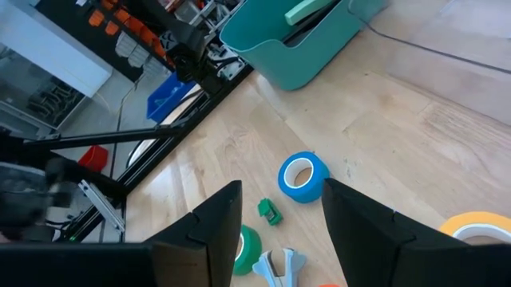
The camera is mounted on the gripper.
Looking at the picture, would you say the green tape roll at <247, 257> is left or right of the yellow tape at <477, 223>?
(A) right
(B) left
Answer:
B
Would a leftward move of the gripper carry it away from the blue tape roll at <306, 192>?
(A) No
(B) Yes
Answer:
B
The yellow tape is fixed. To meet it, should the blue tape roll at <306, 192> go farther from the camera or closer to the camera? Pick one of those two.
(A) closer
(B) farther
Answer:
A
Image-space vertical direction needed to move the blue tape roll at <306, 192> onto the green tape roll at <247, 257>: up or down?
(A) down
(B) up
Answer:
A
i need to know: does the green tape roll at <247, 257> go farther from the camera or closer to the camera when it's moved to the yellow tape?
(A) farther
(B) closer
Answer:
B
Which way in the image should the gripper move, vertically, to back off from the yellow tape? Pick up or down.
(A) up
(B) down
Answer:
A
